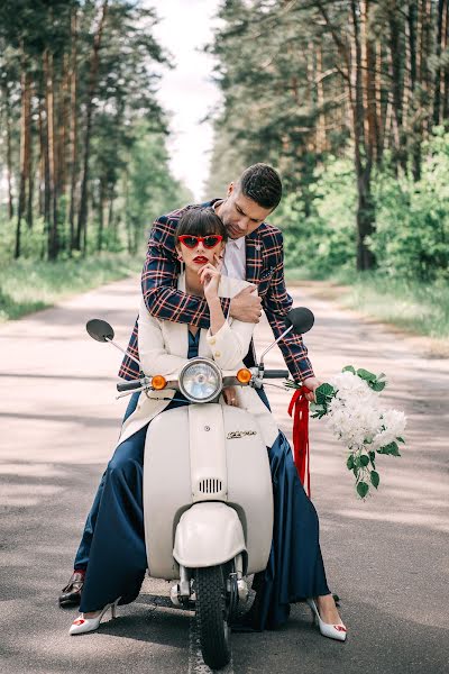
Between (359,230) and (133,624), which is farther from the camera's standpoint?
(359,230)

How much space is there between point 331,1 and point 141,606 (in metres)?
26.0

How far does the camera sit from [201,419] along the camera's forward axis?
386cm

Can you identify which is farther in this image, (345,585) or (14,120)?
(14,120)

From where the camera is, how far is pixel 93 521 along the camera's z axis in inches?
169

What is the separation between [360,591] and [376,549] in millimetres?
680

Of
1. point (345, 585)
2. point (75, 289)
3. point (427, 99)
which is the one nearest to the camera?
point (345, 585)

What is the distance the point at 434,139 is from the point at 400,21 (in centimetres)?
771

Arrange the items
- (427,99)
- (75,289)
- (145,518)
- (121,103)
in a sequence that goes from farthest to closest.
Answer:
(121,103)
(75,289)
(427,99)
(145,518)

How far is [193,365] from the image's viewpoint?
3.77 metres

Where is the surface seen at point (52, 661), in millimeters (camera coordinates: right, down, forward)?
(-640, 1202, 3807)

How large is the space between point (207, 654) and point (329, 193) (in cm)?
3440

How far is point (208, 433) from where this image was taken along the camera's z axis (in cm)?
381

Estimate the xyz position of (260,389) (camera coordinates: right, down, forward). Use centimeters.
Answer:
(15, 21, 418)

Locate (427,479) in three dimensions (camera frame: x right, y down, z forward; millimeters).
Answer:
(1393, 976, 7047)

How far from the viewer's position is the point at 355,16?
101 feet

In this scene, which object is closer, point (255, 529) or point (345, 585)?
point (255, 529)

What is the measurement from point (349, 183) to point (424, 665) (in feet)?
108

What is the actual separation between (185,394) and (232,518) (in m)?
0.48

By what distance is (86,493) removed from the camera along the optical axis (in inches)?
255

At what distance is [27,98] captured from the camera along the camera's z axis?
128 feet

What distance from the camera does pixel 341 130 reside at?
4381cm

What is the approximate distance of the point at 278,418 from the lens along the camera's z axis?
9.62 m
